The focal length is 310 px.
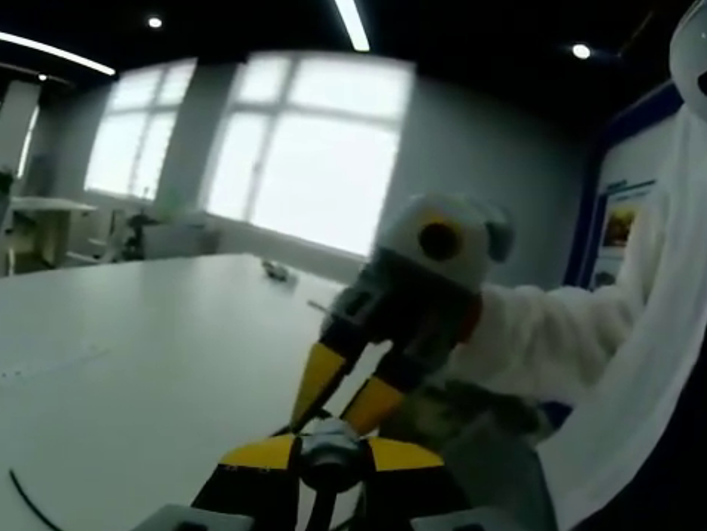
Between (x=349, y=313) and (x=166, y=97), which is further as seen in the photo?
(x=166, y=97)

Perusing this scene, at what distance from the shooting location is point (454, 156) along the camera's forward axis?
86.08 inches

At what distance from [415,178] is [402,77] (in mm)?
908

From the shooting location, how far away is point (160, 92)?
2643mm

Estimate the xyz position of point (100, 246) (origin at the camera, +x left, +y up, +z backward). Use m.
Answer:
(1.924, 0.198, -1.829)

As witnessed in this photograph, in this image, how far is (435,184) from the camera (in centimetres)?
223.5

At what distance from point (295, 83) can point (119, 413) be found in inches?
109.23

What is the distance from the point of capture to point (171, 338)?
652 mm

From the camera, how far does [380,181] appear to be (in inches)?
93.60

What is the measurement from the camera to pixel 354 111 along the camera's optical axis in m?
2.36

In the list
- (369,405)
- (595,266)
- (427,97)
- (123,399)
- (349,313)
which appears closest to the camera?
(369,405)

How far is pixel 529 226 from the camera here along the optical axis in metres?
2.11

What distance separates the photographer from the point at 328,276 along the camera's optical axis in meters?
2.52

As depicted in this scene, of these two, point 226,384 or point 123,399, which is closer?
point 123,399

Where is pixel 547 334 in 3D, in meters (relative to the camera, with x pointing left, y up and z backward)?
(-0.198, -0.064, -0.268)

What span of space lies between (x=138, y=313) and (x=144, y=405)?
411 mm

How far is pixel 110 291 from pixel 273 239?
5.971 feet

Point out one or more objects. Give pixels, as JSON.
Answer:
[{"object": "cable gland", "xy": [328, 447]}]
